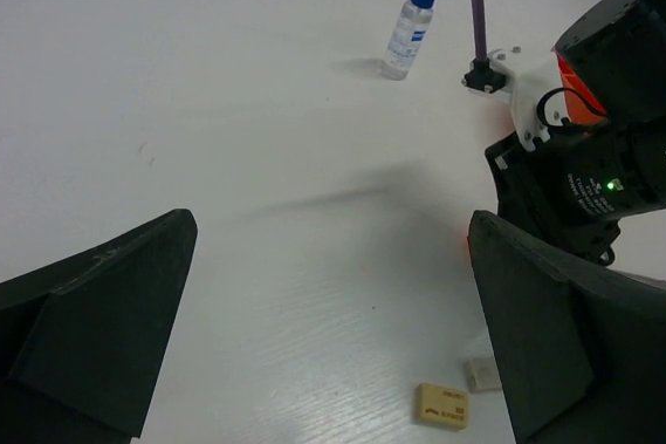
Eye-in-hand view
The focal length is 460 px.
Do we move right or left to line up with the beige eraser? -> right
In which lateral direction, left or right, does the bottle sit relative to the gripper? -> right
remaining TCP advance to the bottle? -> about 31.3 cm
